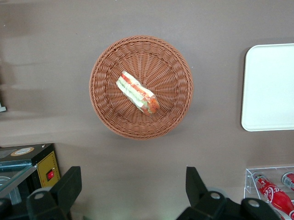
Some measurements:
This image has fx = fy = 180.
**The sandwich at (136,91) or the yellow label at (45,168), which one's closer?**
sandwich

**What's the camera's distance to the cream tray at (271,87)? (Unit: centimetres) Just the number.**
54.8

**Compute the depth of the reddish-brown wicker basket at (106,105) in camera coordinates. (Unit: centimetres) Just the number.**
54.3

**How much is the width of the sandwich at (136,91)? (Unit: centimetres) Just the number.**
4.8

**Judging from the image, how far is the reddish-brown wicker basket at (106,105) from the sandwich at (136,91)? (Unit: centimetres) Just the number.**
13.9

